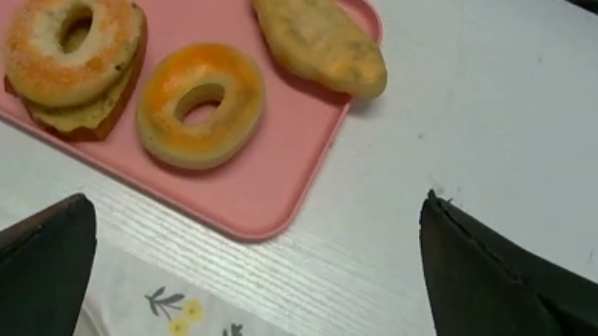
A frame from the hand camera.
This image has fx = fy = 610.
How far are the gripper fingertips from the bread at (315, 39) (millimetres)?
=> about 309 millimetres
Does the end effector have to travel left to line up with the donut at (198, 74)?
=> yes
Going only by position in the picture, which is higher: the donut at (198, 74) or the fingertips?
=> the donut at (198, 74)
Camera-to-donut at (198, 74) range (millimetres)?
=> about 425 millimetres
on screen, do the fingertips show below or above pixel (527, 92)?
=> below
